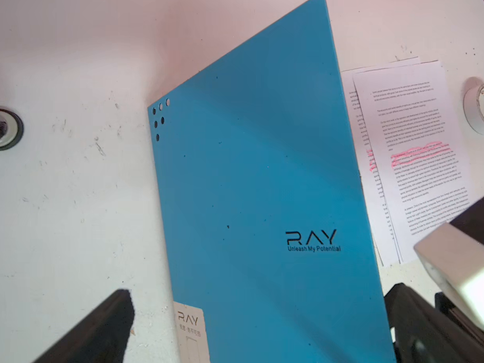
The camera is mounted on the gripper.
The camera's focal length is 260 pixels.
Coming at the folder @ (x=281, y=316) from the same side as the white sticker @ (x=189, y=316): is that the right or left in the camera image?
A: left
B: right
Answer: A
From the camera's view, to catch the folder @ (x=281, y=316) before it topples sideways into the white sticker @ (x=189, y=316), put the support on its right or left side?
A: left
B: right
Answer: A
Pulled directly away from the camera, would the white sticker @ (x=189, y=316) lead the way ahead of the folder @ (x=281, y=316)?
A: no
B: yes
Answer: B
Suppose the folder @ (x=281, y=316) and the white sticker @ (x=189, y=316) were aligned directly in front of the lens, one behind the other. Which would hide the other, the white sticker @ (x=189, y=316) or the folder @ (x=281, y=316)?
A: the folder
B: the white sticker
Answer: A
